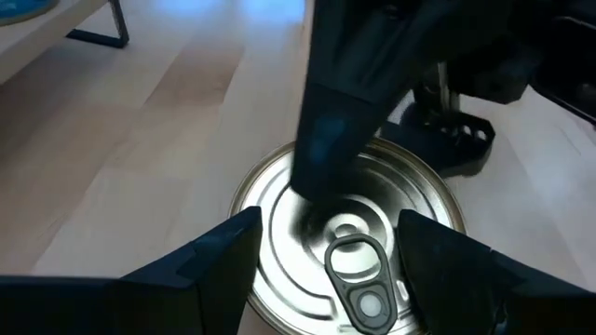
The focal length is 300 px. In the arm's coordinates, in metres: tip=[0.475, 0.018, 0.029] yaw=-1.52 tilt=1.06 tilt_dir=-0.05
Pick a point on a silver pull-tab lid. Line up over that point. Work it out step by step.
Silver pull-tab lid: at (349, 232)
Where the gripper would land: (326, 226)
Error right in the picture ≈ 0.009 m
Error up in the picture ≈ -0.001 m
Picture right, in the arm's axes = (cos(yaw), sin(yaw)) = (cos(-1.52), sin(-1.52)) = (0.051, -0.999)
Picture up, in the arm's axes = (-sin(yaw), cos(yaw)) = (0.999, 0.051)
Move = error right × picture right + error up × picture up = 0.009 × (0.051, -0.999) + (-0.001) × (0.999, 0.051) = (-0.001, -0.009) m
Goal = tip + move = (0.475, 0.018) + (-0.001, -0.009) = (0.474, 0.009) m
Length of the move = √((-0.001)² + (-0.009)²) = 0.009 m
Lined up before moving (within 0.02 m)? 0.009 < 0.02, so yes
